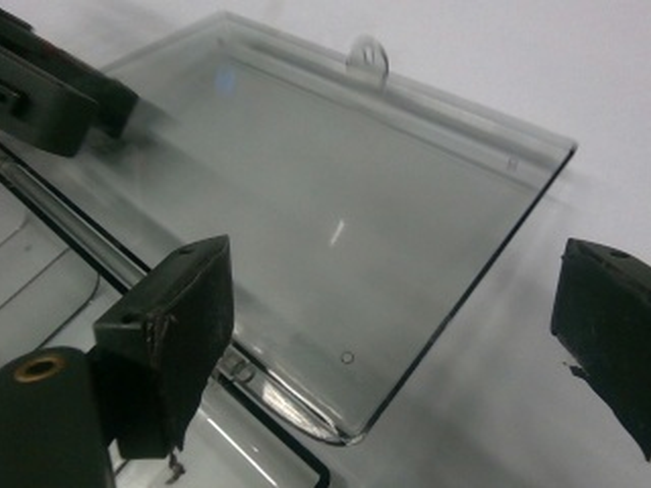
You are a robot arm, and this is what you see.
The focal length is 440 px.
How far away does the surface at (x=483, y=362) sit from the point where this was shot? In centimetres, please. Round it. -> 13 cm, roughly.
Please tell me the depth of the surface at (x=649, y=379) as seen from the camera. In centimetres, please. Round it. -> 7 cm, roughly.
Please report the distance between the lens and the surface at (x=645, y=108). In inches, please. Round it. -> I'd estimate 7 in.
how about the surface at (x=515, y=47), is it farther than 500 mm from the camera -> no
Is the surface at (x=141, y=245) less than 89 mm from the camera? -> no
